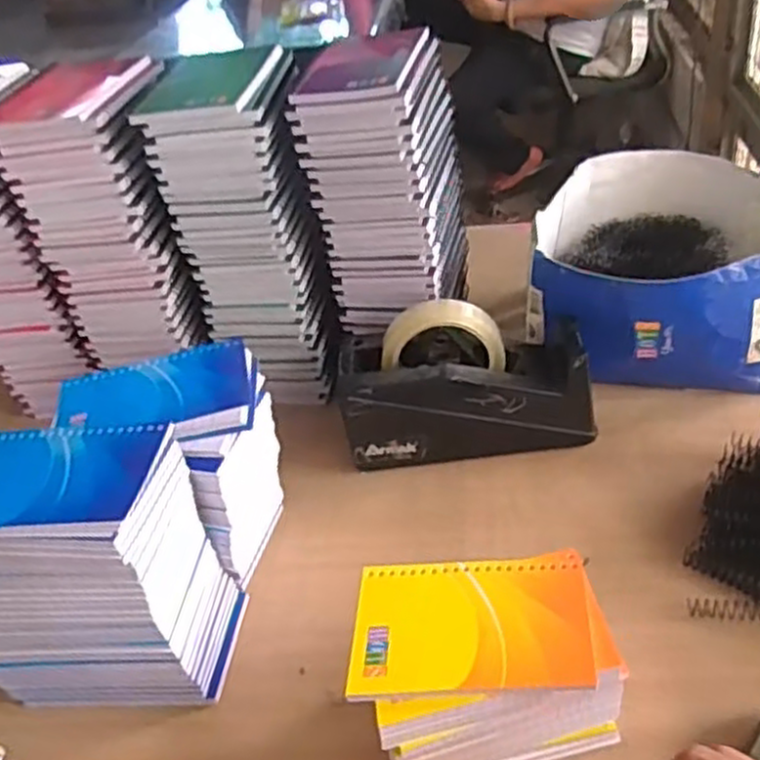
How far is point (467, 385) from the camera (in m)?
0.59
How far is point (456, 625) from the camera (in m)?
0.43
